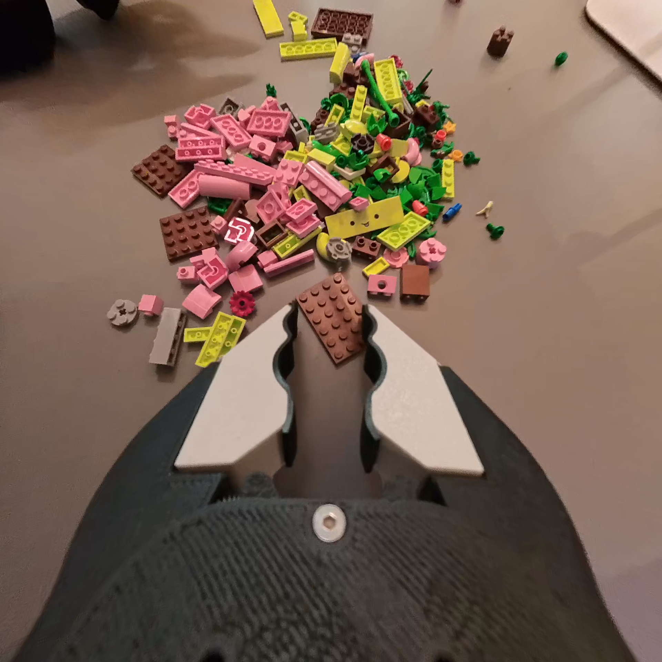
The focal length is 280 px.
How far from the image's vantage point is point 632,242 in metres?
0.18

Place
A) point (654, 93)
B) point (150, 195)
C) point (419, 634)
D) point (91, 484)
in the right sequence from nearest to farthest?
point (419, 634), point (91, 484), point (150, 195), point (654, 93)

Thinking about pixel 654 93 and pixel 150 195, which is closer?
pixel 150 195

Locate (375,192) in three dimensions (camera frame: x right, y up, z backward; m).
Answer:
(0.029, 0.091, -0.183)

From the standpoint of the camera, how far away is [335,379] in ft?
0.51

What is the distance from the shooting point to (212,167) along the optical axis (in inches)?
7.01

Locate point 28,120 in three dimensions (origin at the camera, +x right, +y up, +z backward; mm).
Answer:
(-231, 161, -212)

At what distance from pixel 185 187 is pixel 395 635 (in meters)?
0.23

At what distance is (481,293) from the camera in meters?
0.17

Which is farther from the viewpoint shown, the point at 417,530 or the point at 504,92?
the point at 504,92

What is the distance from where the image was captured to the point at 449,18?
24.5 centimetres

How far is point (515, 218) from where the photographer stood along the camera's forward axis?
18.5 centimetres

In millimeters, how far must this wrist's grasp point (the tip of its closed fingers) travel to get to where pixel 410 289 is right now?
49

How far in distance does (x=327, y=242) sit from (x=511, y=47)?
0.25 metres

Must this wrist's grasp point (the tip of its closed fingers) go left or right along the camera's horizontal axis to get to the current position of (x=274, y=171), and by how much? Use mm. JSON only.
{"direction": "left", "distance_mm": 38}

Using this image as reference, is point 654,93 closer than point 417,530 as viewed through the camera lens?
No

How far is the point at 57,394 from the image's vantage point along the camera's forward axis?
15.3 cm

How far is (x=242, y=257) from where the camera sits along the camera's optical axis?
162 millimetres

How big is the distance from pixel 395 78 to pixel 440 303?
0.586 ft

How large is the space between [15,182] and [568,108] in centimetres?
41.0

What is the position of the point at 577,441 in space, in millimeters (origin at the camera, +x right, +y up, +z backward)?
(129, -58, -145)

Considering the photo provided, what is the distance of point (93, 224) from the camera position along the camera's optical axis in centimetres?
18.5

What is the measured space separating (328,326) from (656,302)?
0.20m

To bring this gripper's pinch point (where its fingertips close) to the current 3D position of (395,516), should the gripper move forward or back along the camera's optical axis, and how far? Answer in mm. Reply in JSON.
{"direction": "back", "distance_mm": 102}

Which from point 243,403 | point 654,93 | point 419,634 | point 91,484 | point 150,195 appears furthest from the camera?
point 654,93

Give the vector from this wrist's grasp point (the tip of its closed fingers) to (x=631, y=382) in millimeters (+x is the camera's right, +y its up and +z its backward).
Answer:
(166, -43, -1)

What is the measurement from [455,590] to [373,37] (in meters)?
0.35
